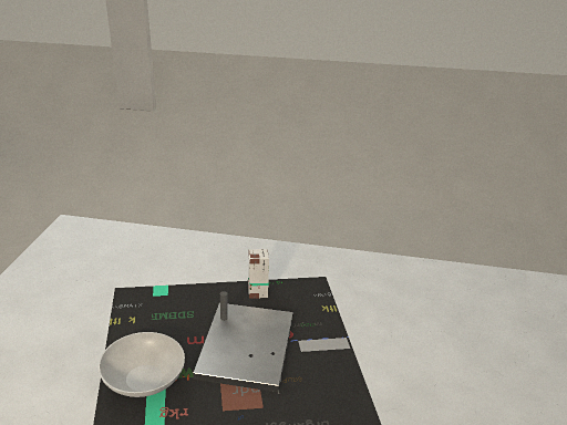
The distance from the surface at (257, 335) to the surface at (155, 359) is 12.8 cm.
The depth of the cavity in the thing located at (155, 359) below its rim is 2.8 cm.
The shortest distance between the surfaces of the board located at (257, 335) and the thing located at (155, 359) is 1.6 cm.
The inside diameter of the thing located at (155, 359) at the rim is 9.3 cm.
